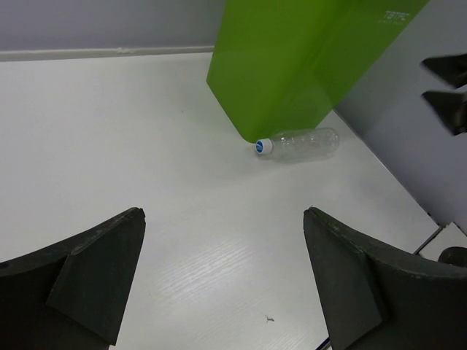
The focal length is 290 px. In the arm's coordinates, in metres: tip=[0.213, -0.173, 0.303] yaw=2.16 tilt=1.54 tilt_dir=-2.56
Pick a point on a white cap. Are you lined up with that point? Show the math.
White cap: pixel (265, 144)
Where the gripper would land if lowered straight down: (157, 321)
Offset right in the image: about 0.157 m
Offset up in the image: about 0.330 m
Image right, in the arm's axes = (cos(yaw), sin(yaw)) = (cos(2.16), sin(2.16)) = (-0.556, 0.831)
Image up, in the arm's axes = (-sin(yaw), cos(yaw)) = (-0.831, -0.556)
Move = offset right * image right + offset up * image up = 0.157 * (-0.556, 0.831) + 0.330 * (-0.831, -0.556) = (-0.362, -0.053) m
New position = tip + move = (0.213, -0.173) + (-0.362, -0.053) = (-0.149, -0.226) m
Length of the move = sqrt((-0.362)^2 + (-0.053)^2) = 0.366 m
Lined up (within 0.02 m)? 0.366 >= 0.02, so no
